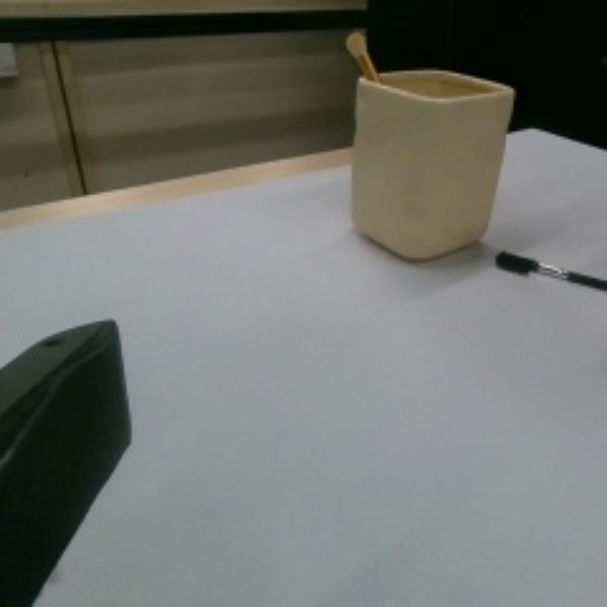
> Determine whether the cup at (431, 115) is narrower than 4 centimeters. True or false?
False.
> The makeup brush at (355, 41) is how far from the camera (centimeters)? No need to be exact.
Somewhere near 35 centimeters.
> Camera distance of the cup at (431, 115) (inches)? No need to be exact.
13 inches or so.
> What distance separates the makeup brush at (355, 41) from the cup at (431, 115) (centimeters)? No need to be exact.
That's roughly 8 centimeters.
